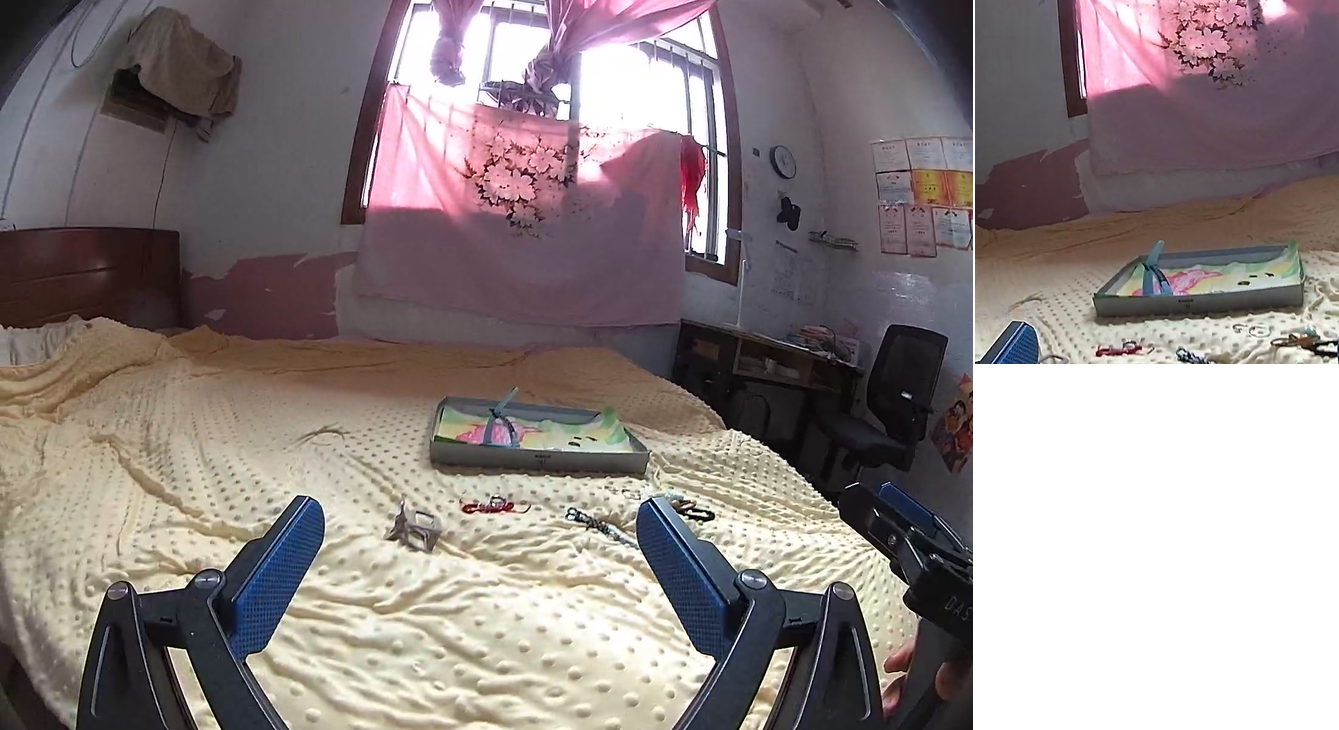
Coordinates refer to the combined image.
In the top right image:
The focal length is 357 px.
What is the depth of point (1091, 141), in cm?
152.8
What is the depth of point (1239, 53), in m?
1.335
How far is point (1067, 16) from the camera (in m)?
1.422
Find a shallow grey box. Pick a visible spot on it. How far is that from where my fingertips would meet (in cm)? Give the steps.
Where the fingertips would meet: at (1188, 321), depth ≈ 12.9 cm
Shallow grey box: at (1200, 305), depth ≈ 53.4 cm
Ahead = object depth − fingertip depth = 53.4 − 12.9 = 40.5 cm
Right of the fingertips ≈ 2.2 cm
Down from the fingertips ≈ 8.9 cm
Distance = √(ahead² + right² + down²) = √(40.5² + 2.2² + 8.9²) = 41.5 cm
